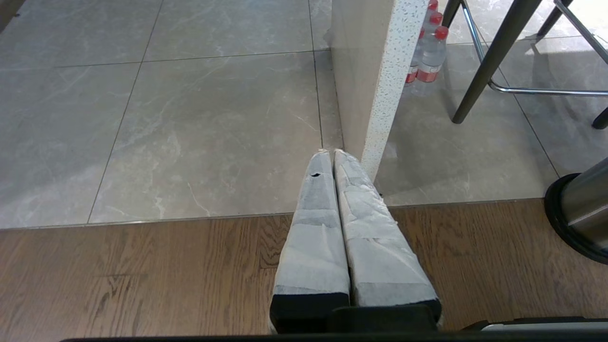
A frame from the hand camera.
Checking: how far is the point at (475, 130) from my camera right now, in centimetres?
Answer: It's 89.6 cm away.
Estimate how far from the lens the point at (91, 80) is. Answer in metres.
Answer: 1.057 m from the camera.
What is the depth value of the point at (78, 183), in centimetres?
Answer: Somewhere near 84.5 cm.
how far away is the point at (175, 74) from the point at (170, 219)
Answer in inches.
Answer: Roughly 21.7 in in a straight line.
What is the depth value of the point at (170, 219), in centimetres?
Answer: Roughly 78.0 cm from the viewpoint.
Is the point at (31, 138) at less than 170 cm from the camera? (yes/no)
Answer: yes
